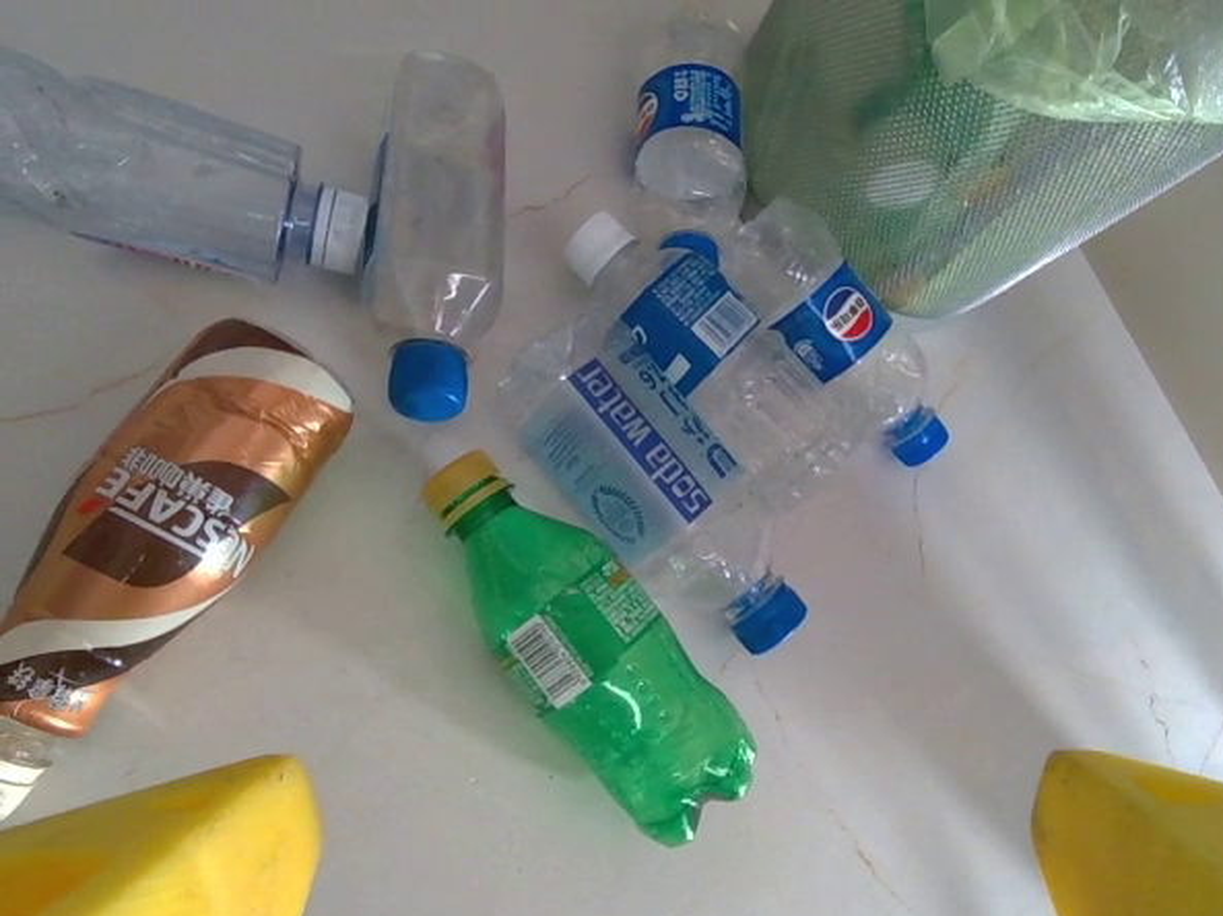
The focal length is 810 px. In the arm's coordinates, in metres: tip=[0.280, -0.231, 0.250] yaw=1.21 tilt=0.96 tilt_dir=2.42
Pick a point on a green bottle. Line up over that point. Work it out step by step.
Green bottle: pixel (609, 659)
Where the gripper would land: (381, 842)
Error right in the image ≈ 0.061 m
Error up in the image ≈ 0.057 m
Image right, in the arm's axes = (cos(yaw), sin(yaw)) = (cos(1.21), sin(1.21)) = (0.353, 0.936)
Image up, in the arm's axes = (-sin(yaw), cos(yaw)) = (-0.936, 0.353)
Move = error right * image right + error up * image up = 0.061 * (0.353, 0.936) + 0.057 * (-0.936, 0.353) = (-0.032, 0.077) m
Target = tip + move = (0.280, -0.231) + (-0.032, 0.077) = (0.248, -0.154) m
Distance to move = sqrt((-0.032)^2 + 0.077^2) = 0.083 m
Lined up already (within 0.02 m)? 0.083 >= 0.02, so no
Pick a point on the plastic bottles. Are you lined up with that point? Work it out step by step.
Plastic bottles: pixel (660, 444)
Where the gripper would land: (381, 842)
Error right in the image ≈ 0.080 m
Error up in the image ≈ 0.145 m
Image right, in the arm's axes = (cos(yaw), sin(yaw)) = (cos(1.21), sin(1.21)) = (0.353, 0.936)
Image up, in the arm's axes = (-sin(yaw), cos(yaw)) = (-0.936, 0.353)
Move = error right * image right + error up * image up = 0.080 * (0.353, 0.936) + 0.145 * (-0.936, 0.353) = (-0.107, 0.126) m
Target = tip + move = (0.280, -0.231) + (-0.107, 0.126) = (0.173, -0.105) m
Distance to move = sqrt((-0.107)^2 + 0.126^2) = 0.165 m
Lined up (within 0.02 m)? 0.165 >= 0.02, so no
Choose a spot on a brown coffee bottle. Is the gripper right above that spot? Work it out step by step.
Brown coffee bottle: pixel (178, 518)
Where the gripper would land: (381, 842)
Error right in the image ≈ -0.079 m
Error up in the image ≈ 0.088 m
Image right, in the arm's axes = (cos(yaw), sin(yaw)) = (cos(1.21), sin(1.21)) = (0.353, 0.936)
Image up, in the arm's axes = (-sin(yaw), cos(yaw)) = (-0.936, 0.353)
Move = error right * image right + error up * image up = -0.079 * (0.353, 0.936) + 0.088 * (-0.936, 0.353) = (-0.110, -0.043) m
Target = tip + move = (0.280, -0.231) + (-0.110, -0.043) = (0.170, -0.274) m
Distance to move = sqrt((-0.110)^2 + (-0.043)^2) = 0.118 m
Lined up (within 0.02 m)? 0.118 >= 0.02, so no
